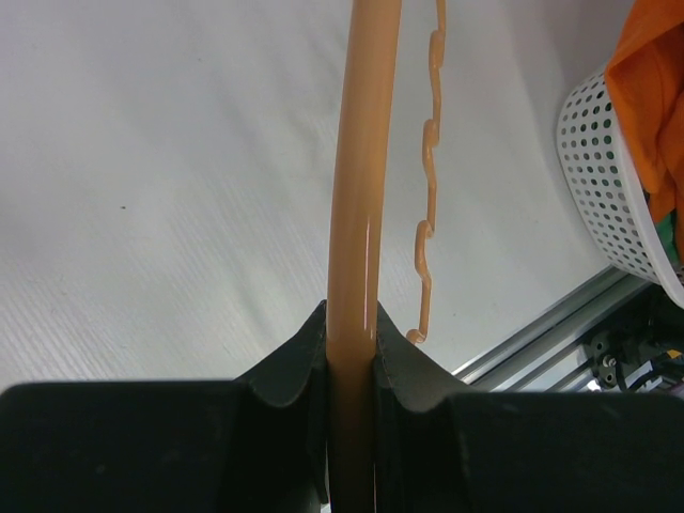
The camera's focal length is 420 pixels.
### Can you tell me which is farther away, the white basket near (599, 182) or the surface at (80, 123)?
The white basket near (599, 182)

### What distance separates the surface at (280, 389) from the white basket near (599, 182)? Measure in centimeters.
34.5 cm

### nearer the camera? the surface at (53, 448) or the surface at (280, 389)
The surface at (53, 448)

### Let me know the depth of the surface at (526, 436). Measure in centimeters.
3.1 cm

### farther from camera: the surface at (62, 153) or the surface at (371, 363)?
The surface at (62, 153)

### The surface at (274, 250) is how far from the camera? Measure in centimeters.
30.6 cm

